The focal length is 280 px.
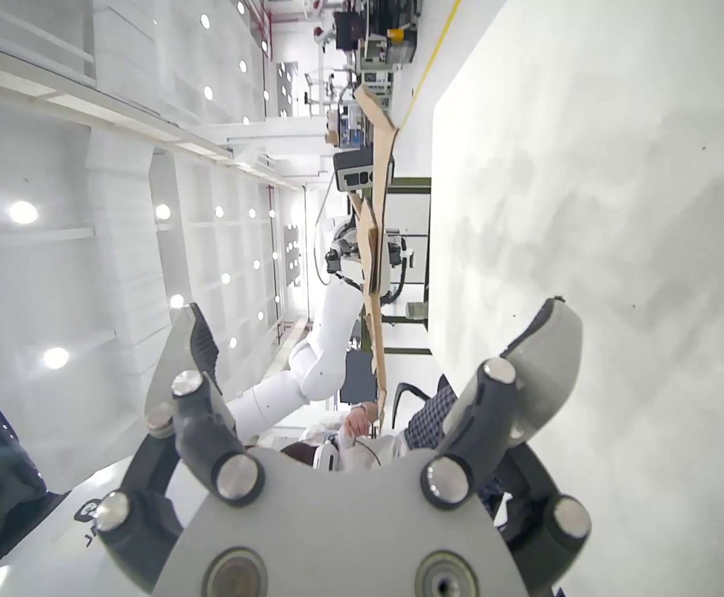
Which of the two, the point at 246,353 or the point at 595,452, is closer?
the point at 595,452

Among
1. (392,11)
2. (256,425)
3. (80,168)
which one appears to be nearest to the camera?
(256,425)

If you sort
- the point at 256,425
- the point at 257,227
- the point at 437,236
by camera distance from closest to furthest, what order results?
the point at 256,425 → the point at 437,236 → the point at 257,227

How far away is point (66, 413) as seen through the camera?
117.69 inches

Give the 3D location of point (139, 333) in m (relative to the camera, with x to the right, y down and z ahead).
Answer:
(-3.052, 0.476, 3.691)

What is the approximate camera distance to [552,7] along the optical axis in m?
0.211

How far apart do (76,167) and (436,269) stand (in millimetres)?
4757

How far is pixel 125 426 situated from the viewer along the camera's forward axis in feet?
11.338

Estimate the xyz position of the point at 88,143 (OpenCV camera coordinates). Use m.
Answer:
(-3.474, -1.959, 3.112)

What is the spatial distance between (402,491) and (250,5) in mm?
7445

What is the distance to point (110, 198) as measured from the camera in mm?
3328

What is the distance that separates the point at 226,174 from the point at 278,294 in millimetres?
2707

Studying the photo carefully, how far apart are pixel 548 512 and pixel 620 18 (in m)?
0.286

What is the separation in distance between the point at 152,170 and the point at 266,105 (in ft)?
8.780

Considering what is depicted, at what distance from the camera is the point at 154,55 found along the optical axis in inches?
134.05

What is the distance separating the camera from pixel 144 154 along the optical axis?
12.077ft

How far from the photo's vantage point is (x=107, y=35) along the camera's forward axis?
9.203 ft

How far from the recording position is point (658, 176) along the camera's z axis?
5.89 inches

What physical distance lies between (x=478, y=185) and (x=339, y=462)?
834mm

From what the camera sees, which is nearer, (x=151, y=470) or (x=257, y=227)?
(x=151, y=470)

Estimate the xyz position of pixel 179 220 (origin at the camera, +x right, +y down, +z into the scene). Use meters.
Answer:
(-2.833, -1.222, 4.140)

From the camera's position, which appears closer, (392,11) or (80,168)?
(392,11)

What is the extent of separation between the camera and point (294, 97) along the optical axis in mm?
5177
